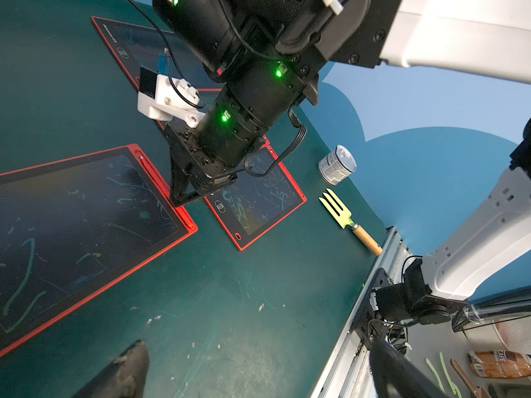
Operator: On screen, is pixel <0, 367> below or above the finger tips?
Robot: below
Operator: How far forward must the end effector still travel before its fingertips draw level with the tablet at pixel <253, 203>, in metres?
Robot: about 0.286 m
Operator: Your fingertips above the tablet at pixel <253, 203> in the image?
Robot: no
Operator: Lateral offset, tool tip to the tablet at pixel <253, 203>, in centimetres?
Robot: left 1.1 cm
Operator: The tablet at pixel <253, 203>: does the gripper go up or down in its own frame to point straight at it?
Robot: down
